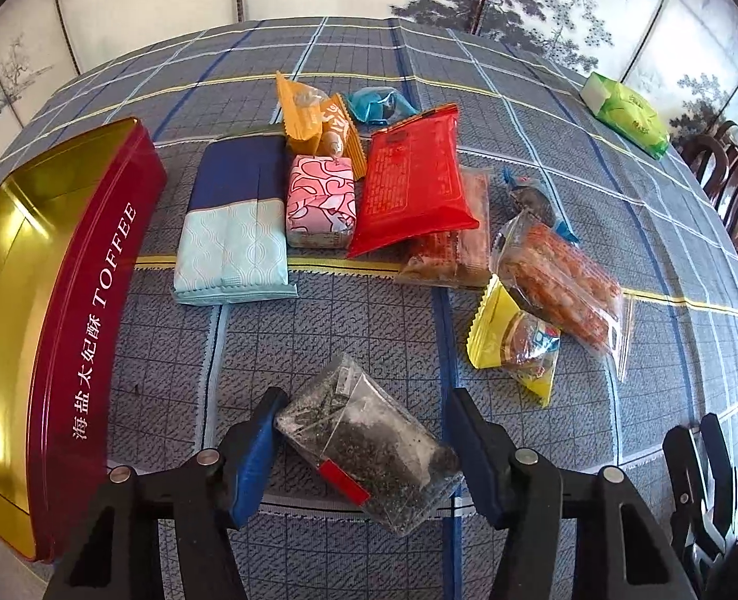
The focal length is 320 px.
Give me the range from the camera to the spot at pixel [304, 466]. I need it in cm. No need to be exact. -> 11
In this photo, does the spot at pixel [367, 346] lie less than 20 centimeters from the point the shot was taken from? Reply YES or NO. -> YES
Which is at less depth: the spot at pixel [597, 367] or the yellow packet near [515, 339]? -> yellow packet near [515, 339]
